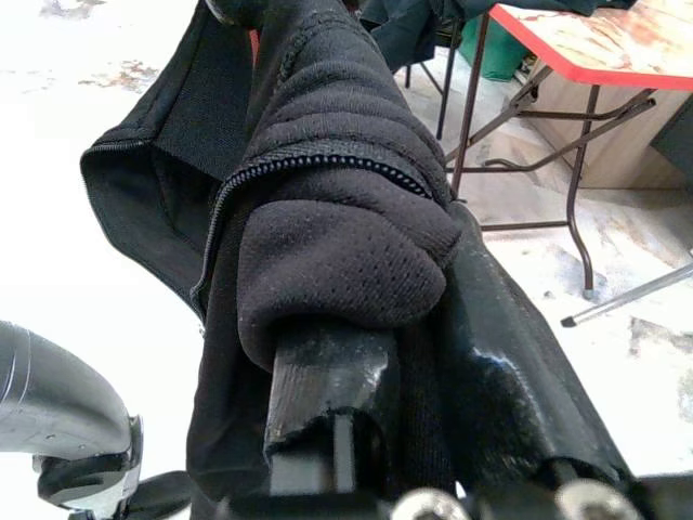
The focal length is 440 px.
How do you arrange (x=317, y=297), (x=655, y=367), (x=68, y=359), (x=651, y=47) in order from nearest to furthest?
(x=317, y=297) < (x=68, y=359) < (x=651, y=47) < (x=655, y=367)

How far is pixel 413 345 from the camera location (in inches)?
2.42

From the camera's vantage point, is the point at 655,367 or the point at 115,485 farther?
the point at 655,367

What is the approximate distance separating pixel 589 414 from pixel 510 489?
0.019 metres

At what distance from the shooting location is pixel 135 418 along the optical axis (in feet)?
1.687

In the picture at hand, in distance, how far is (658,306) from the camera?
1.171 meters

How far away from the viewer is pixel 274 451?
0.214 ft

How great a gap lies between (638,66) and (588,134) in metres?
0.358

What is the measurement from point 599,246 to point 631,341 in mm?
322

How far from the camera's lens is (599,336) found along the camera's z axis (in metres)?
1.060

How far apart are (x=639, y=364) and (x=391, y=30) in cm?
92.1

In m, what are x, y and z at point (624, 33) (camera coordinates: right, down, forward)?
(0.473, -0.379, 0.745)

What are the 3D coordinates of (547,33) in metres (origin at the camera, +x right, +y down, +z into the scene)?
(0.306, -0.338, 0.665)

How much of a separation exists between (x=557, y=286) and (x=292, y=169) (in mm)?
1194

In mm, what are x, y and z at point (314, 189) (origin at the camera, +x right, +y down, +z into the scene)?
(-5, -10, 64)

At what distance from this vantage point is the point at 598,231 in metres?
1.333

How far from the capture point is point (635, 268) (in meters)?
1.243

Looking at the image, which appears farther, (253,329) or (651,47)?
(651,47)

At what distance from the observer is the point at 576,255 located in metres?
1.226

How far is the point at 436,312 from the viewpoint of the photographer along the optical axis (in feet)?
0.200

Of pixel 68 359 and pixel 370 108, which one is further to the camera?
pixel 68 359

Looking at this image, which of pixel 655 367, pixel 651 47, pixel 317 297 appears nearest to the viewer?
pixel 317 297

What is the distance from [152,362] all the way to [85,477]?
429 millimetres
